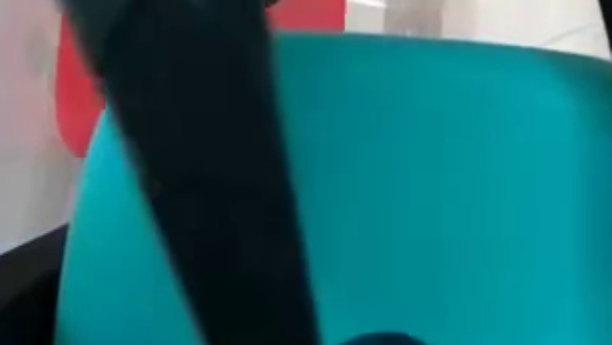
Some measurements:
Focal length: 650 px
Estimate the camera's range to the surface at (379, 156). [cm] A rough figure will do. Digits only. 7
Estimate the true distance between the surface at (391, 218) and the surface at (421, 6). [cm] A rough figure will do. Digits only. 23
What is the distance between the camera and the surface at (427, 44) (cm)? A rough figure will do. Digits only. 7
dist the surface at (475, 294) to the surface at (427, 44) (cm)? A rough figure will do. Digits only. 3
Less than 5.5 cm between the lens and the surface at (391, 218)? No
how far away is the surface at (573, 196) from the camera in this shot
[cm] A rough figure will do. Digits only. 7
Depth reading at the surface at (421, 6) (cm)? A rough figure will do. Digits only. 28
depth of the surface at (475, 294)
[cm] A rough figure will do. Digits only. 7
